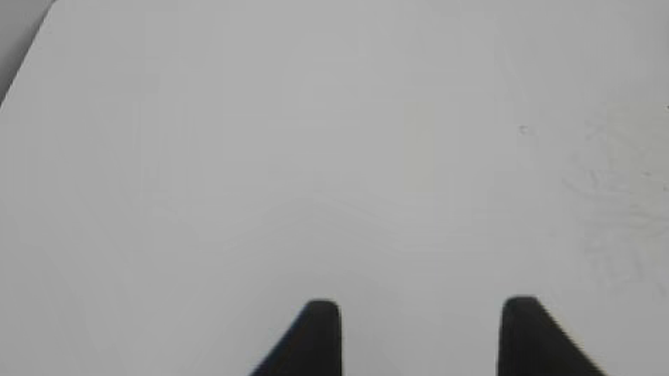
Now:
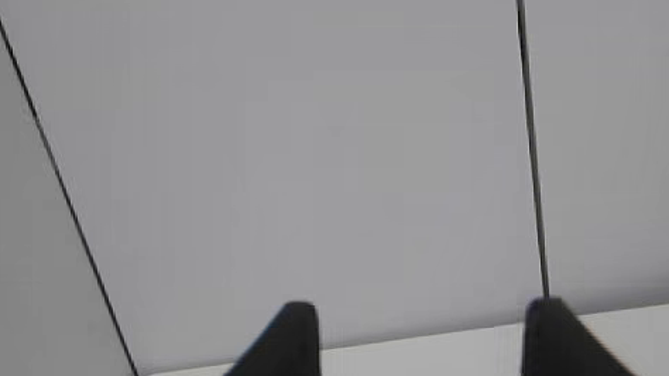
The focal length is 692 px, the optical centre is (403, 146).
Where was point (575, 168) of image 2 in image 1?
out of view
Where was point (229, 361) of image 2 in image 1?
out of view
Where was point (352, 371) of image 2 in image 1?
out of view
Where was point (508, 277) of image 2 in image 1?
out of view
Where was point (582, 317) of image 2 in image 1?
out of view
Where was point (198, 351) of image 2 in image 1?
out of view
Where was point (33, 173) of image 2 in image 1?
out of view
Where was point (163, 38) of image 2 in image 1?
out of view
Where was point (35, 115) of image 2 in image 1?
out of view
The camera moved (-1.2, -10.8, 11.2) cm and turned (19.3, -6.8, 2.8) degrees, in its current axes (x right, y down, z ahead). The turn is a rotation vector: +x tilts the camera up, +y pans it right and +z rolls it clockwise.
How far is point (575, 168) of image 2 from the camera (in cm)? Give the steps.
Match in image 1: out of view, so can't triangulate
Estimated depth ≈ 59.5 cm
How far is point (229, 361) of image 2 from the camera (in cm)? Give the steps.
Match in image 1: out of view, so can't triangulate
Estimated depth ≈ 67.4 cm
